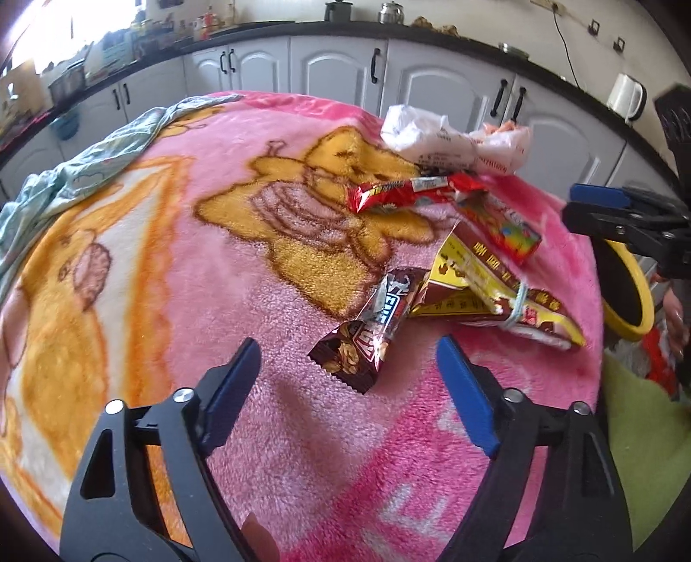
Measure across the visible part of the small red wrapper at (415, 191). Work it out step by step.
Actual size ≈ 2.1 cm
Edges: (414, 178), (417, 206)
Size in the image = √((417 - 414)² + (206 - 178)²) = 28 px
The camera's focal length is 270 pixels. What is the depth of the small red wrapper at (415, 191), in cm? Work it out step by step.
Distance from the camera = focal length × actual size / size in the image = 270 × 2.1 / 28 = 20.2 cm
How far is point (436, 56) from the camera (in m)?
0.546
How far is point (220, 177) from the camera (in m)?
0.223
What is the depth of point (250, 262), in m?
0.162
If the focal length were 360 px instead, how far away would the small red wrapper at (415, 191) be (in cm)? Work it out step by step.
Distance from the camera = focal length × actual size / size in the image = 360 × 2.1 / 28 = 27.0 cm
